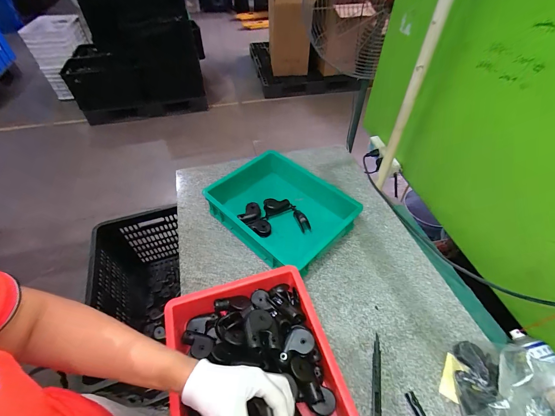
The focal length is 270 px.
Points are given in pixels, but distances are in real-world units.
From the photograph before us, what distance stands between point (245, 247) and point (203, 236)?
0.12 m

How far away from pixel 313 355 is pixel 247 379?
0.551 feet

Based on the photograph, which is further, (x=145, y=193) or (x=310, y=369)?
(x=145, y=193)

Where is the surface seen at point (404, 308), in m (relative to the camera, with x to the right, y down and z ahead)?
(0.271, 0.216, 0.582)

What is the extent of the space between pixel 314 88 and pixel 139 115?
5.186 ft

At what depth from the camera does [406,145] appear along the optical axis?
30.63 inches

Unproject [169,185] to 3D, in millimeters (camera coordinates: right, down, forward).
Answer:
(-837, -172, 2100)

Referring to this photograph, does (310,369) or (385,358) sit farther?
(385,358)

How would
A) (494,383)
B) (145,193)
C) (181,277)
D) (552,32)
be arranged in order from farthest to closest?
(145,193)
(181,277)
(494,383)
(552,32)

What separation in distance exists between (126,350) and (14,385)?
0.383 ft

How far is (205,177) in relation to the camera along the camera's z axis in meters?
0.88

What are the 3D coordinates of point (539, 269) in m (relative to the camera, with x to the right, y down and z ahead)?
(0.507, 0.118, 0.525)

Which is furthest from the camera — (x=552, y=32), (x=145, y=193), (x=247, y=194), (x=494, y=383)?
(x=145, y=193)

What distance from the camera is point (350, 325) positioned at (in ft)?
1.84

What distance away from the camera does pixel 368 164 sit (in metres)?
0.91

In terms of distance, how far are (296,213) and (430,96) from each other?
0.44 meters

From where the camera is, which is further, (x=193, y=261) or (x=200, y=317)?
(x=193, y=261)

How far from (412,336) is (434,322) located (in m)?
0.06

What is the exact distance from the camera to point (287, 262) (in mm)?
569

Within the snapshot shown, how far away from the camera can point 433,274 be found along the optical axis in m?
0.64

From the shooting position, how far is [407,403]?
474 mm

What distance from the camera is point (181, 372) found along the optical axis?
32.0cm

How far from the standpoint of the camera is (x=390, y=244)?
686 mm
